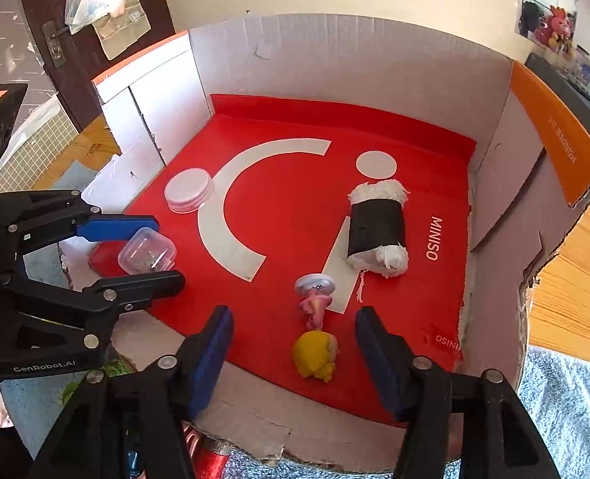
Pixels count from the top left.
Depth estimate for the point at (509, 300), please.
The depth is 0.087 meters.

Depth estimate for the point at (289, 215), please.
The depth is 0.176 meters.

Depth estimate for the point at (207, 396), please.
The depth is 0.072 meters.

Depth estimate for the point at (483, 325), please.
The depth is 0.103 meters.

